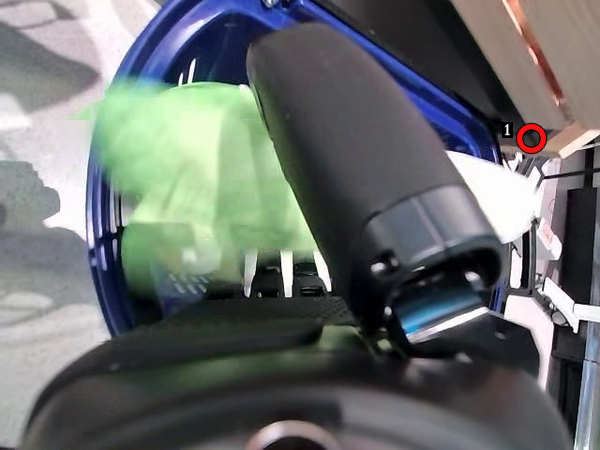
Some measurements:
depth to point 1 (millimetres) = 374
